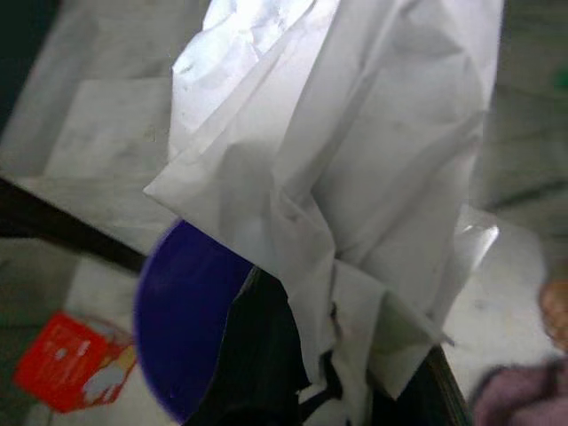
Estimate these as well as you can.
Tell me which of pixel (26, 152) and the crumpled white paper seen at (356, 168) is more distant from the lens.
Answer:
pixel (26, 152)
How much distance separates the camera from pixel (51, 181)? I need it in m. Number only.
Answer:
0.835
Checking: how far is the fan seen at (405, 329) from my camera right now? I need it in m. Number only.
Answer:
not in this picture
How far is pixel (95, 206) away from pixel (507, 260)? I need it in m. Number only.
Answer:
0.837
